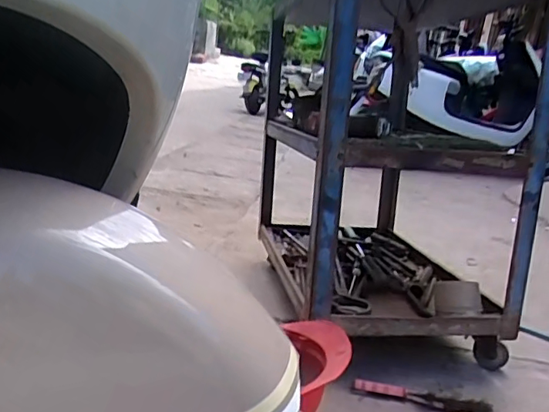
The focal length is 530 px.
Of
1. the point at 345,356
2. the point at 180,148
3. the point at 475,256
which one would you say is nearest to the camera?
the point at 345,356

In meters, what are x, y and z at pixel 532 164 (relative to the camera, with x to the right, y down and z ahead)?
(0.454, -0.074, 0.946)

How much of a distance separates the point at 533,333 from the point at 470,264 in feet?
1.814

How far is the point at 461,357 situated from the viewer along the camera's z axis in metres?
1.127

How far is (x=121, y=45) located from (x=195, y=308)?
149 millimetres

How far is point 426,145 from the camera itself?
932 mm

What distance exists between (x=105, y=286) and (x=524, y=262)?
878mm

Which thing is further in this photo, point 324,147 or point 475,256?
point 475,256

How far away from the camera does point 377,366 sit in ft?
3.477

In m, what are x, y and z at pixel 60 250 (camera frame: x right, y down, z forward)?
(-0.108, 0.023, 0.263)

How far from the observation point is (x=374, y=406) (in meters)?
0.944

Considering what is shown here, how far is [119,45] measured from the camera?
0.283 m

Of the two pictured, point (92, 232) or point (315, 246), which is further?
point (315, 246)

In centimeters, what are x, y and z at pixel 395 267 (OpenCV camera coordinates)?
(30.4, 15.4, 133.9)

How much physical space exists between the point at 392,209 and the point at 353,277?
1.902 feet

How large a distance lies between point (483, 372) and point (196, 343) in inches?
38.61

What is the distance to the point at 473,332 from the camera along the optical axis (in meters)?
0.989

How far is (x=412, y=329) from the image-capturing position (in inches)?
37.80

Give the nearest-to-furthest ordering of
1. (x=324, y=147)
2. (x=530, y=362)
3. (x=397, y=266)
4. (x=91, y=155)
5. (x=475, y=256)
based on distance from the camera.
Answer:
(x=91, y=155) < (x=324, y=147) < (x=530, y=362) < (x=397, y=266) < (x=475, y=256)

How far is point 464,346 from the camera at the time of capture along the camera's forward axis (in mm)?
1146

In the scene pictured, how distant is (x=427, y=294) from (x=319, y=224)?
0.410 meters

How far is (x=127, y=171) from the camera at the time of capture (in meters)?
0.419

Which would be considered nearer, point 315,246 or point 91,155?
point 91,155
